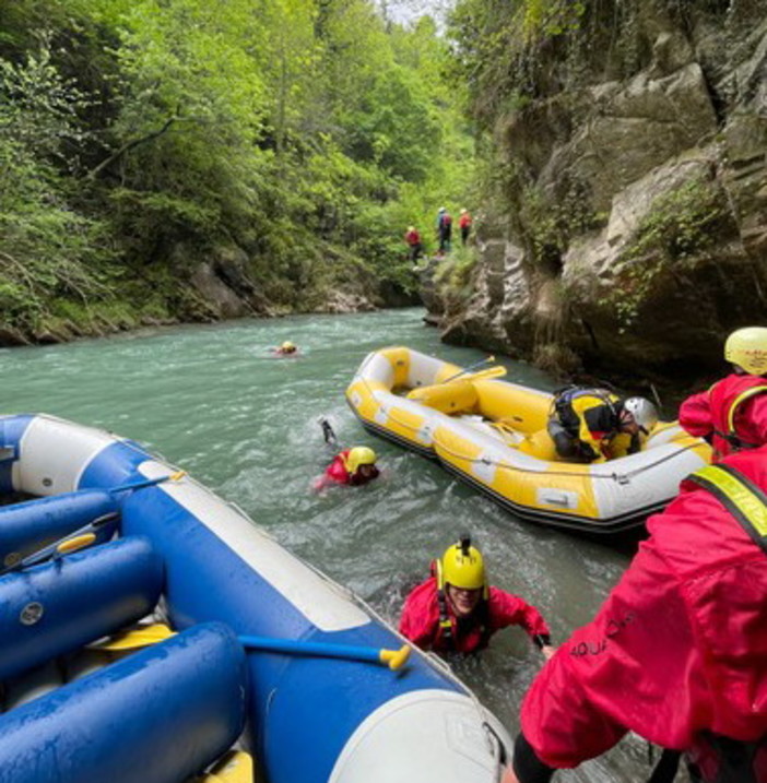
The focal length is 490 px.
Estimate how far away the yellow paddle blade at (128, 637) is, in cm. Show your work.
Edges: (95, 650), (169, 625)
Actual span ≈ 34.2 cm
Span in pixels = sqrt((169 - 95)^2 + (650 - 625)^2) = 78 px
Depth = focal length * actual span / span in pixels = 490 * 34.2 / 78 = 214.8 cm
